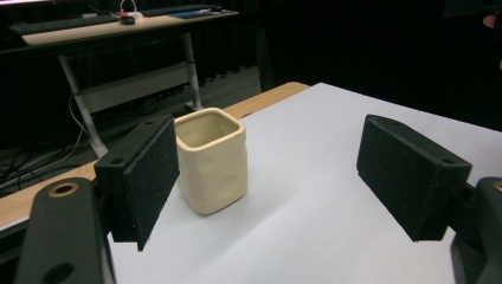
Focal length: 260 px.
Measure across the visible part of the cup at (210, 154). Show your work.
True size ≈ 13.5 cm
Edge pixels: (210, 108), (212, 212)
Apparent size = √((212 - 210)² + (212 - 108)²) = 104 px
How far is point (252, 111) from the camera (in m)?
0.601
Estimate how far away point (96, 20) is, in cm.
127.6
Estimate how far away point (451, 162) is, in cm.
7.3
